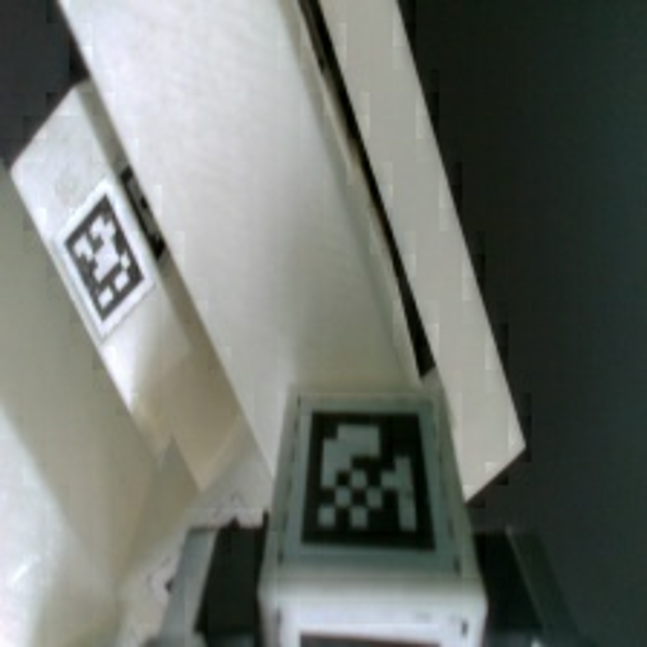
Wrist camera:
Which one is farther, camera-wise: the surface at x=524, y=512 or the surface at x=423, y=50? Answer in JSON.

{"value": "surface at x=524, y=512"}

Which one is farther, camera-wise: the surface at x=506, y=590 or the surface at x=576, y=209? Answer in JSON.

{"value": "surface at x=576, y=209"}

Which one is farther, camera-wise: the surface at x=122, y=189 or the surface at x=431, y=541? Answer in JSON.

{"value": "surface at x=122, y=189"}

